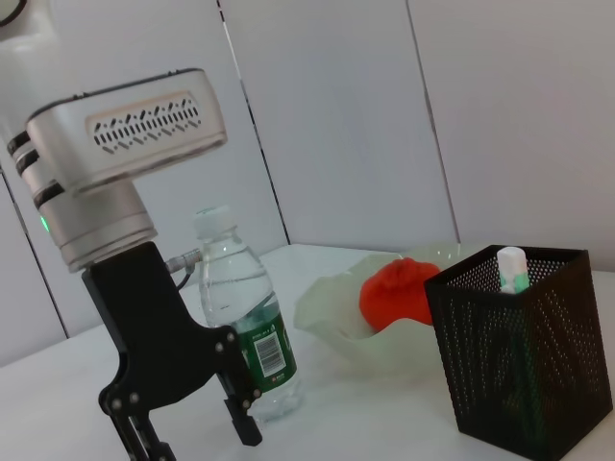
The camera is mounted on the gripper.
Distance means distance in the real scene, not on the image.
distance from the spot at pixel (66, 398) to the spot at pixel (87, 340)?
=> Around 192 millimetres
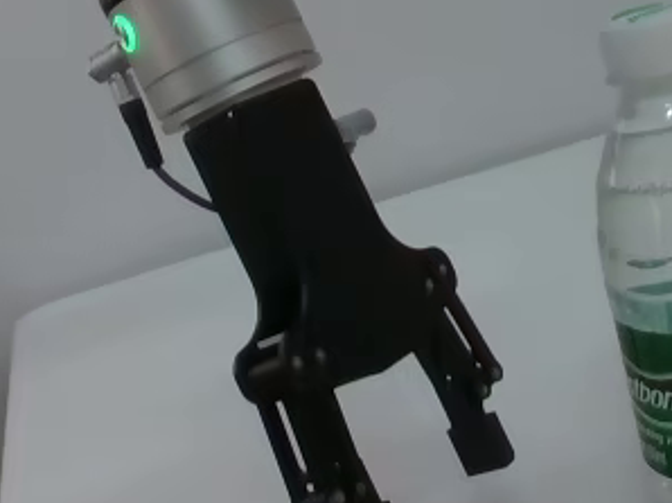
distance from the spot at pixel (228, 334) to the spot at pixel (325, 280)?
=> Around 338 millimetres
